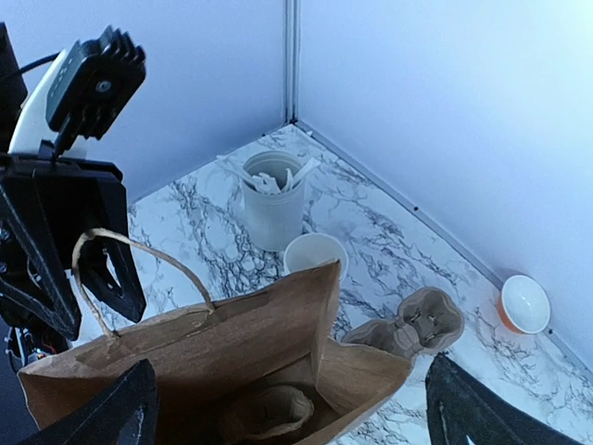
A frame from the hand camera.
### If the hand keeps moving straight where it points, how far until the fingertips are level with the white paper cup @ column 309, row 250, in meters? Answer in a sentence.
The approach-axis offset between the TCP and the white paper cup @ column 309, row 250 is 0.348 meters.

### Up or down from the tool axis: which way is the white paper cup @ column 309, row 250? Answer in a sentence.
In the tool frame, pointing straight at the white paper cup @ column 309, row 250 requires the gripper to move down.

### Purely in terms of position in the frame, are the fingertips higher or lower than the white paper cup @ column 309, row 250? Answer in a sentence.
In the frame, the fingertips appear lower than the white paper cup @ column 309, row 250.

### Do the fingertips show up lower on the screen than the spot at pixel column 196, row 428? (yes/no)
No.

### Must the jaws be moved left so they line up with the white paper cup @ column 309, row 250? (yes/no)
no

